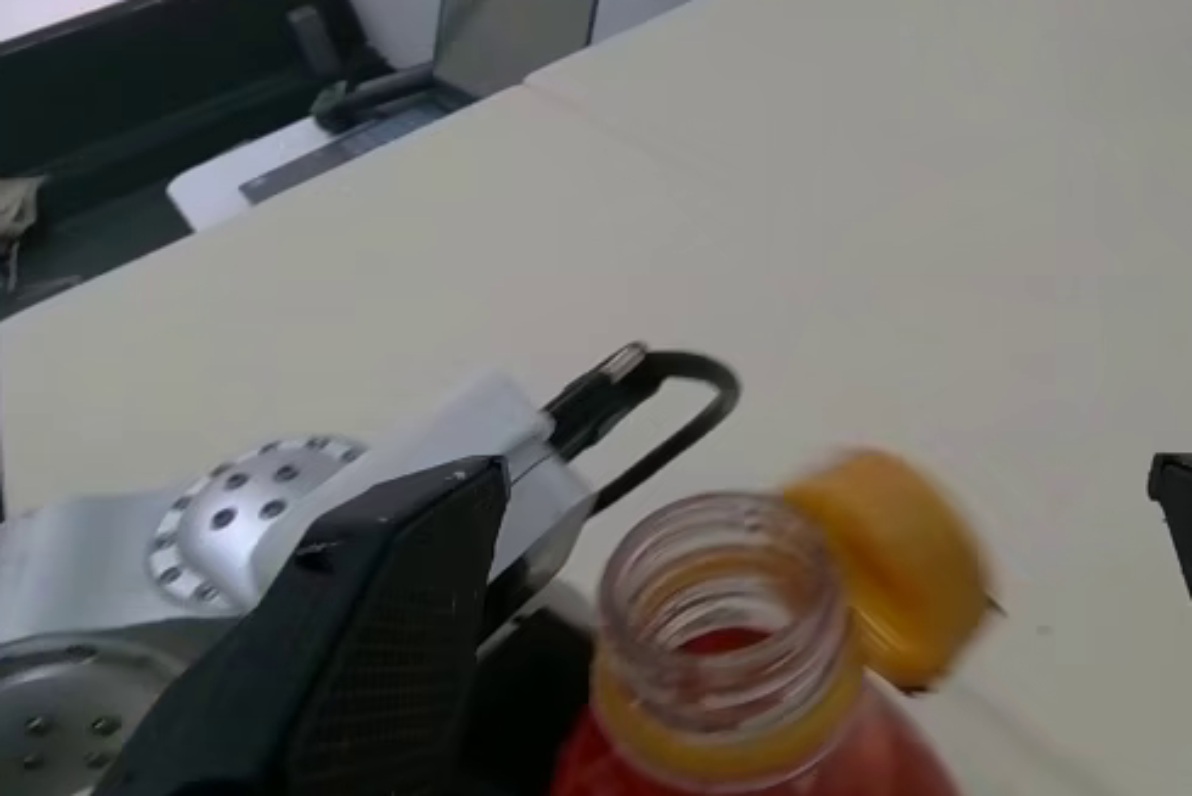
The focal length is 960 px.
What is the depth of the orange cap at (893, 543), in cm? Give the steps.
Physical span: about 3.1 cm
Opposite edges: (848, 451), (952, 665)
Span in pixels = sqrt((952 - 848)^2 + (665 - 451)^2) = 238 px
Distance = focal length * physical span / span in pixels = 960 * 3.1 / 238 = 12.5 cm
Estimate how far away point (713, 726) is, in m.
0.106
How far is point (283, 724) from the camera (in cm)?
5.8
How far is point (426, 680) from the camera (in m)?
0.079
